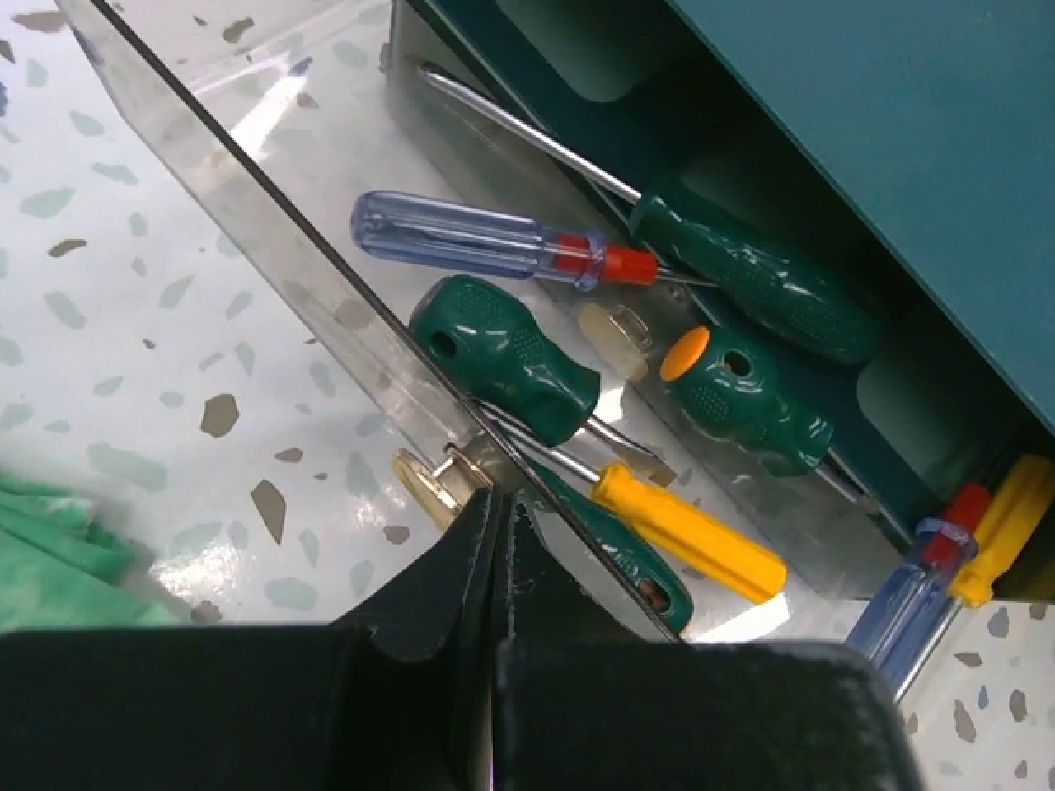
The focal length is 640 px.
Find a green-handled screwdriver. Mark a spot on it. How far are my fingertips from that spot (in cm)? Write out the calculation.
Where the fingertips would meet: pixel (502, 507), depth ≈ 14.8 cm
Green-handled screwdriver: pixel (785, 289), depth ≈ 21.4 cm
Ahead = object depth - fingertip depth = 21.4 - 14.8 = 6.6 cm
Right of the fingertips ≈ 9.1 cm
Down from the fingertips ≈ -6.2 cm
Total distance = √(ahead² + right² + down²) = √(6.6² + 9.1² + (-6.2)²) = 12.8 cm
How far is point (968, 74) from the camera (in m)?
0.206
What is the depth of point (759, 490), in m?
0.306
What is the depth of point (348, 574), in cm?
26.5
